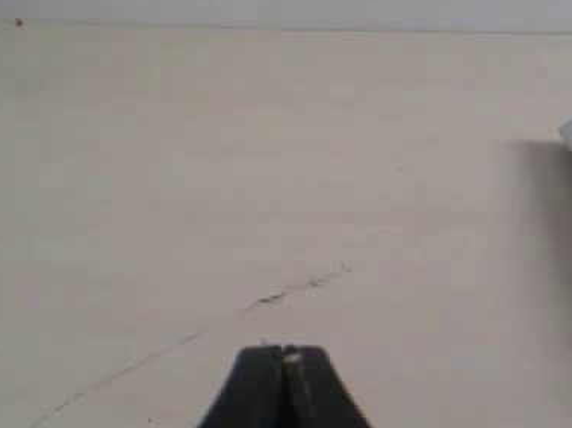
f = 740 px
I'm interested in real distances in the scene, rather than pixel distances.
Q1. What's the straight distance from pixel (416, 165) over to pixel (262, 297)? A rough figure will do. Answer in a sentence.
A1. Going straight from pixel (416, 165) to pixel (262, 297) covers 16 centimetres.

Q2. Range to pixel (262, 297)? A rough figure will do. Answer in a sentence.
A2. Pixel (262, 297) sits 39 centimetres from the camera.

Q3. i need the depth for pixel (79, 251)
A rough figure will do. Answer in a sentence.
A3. Pixel (79, 251) is at a depth of 42 centimetres.

